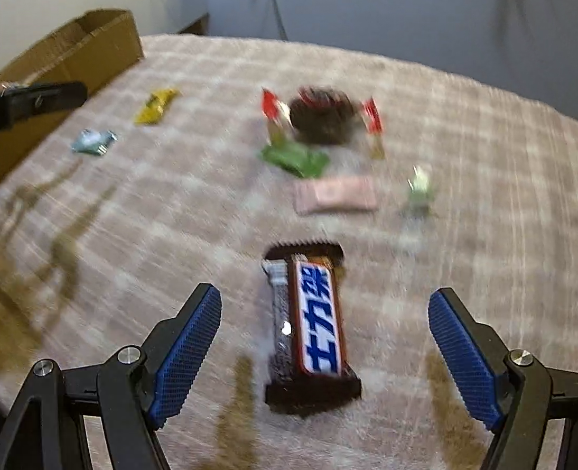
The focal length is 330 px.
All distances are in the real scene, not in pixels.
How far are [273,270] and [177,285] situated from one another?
5.7 centimetres

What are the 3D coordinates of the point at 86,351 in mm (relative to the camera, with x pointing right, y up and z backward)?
(-115, -68, -150)

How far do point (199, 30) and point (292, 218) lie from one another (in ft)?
2.611

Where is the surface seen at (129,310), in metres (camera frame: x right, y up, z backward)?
(-0.090, -0.043, -0.163)

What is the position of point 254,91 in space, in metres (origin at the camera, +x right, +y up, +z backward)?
(-0.032, 0.122, -0.259)

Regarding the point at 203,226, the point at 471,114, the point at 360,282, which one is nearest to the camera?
the point at 360,282

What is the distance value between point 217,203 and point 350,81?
0.533ft

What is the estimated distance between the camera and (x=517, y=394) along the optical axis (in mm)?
57

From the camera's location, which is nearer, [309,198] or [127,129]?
[309,198]

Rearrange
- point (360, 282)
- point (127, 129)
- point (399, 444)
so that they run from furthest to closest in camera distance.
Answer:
point (127, 129) → point (360, 282) → point (399, 444)

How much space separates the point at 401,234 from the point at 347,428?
11.0cm

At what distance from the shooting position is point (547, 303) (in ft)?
0.464

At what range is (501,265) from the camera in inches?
6.30

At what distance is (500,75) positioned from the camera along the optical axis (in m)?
0.536

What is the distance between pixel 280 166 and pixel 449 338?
6.07 inches

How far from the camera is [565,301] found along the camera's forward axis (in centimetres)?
14.0

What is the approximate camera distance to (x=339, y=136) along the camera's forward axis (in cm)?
22.3

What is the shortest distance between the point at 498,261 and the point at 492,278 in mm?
12

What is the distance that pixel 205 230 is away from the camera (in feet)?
0.622

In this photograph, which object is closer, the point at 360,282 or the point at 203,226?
the point at 360,282

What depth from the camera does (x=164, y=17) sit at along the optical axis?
575 millimetres

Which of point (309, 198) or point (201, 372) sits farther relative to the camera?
point (309, 198)

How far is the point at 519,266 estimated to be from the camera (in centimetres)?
15.8
